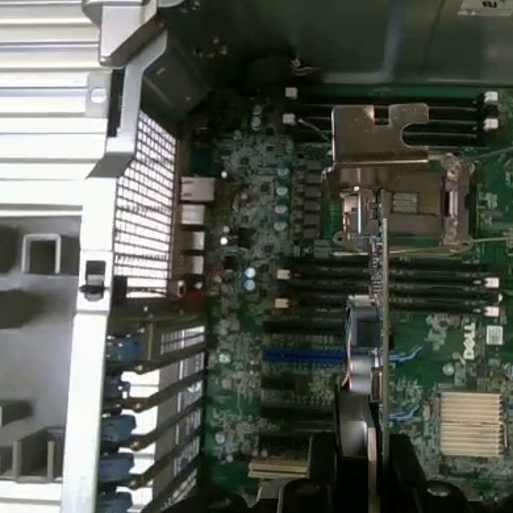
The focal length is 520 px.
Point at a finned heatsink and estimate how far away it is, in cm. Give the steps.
Position in the image: (476, 422)
Opposite edges: (439, 424), (504, 424)
Size in the image = 504 - 439 = 65 px
Actual size ≈ 4.6 cm
Depth = focal length * actual size / size in the image = 520 * 4.6 / 65 = 36.8 cm
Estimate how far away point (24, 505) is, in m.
0.403
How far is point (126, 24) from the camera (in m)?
0.256
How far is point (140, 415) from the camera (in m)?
0.292
